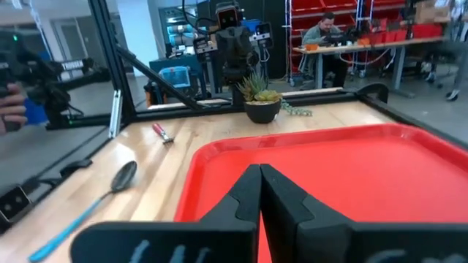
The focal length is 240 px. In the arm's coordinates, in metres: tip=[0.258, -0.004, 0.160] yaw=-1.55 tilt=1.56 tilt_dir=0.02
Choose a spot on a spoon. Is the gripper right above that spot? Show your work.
Spoon: at (126, 174)
Spot straight below the gripper: below the image
Gap right in the image ~ -0.227 m
Gap up in the image ~ 0.276 m
Image right, in the arm's axes = (cos(yaw), sin(yaw)) = (cos(-1.55), sin(-1.55)) = (0.021, -1.000)
Image up, in the arm's axes = (-sin(yaw), cos(yaw)) = (1.000, 0.021)
Move = gap right * image right + gap up * image up = -0.227 * (0.021, -1.000) + 0.276 * (1.000, 0.021) = (0.271, 0.233) m
Target = tip + move = (0.258, -0.004) + (0.271, 0.233) = (0.529, 0.229) m
Length of the move = sqrt(0.271**2 + 0.233**2) = 0.357 m
Lined up (within 0.02 m)? 0.357 >= 0.02, so no
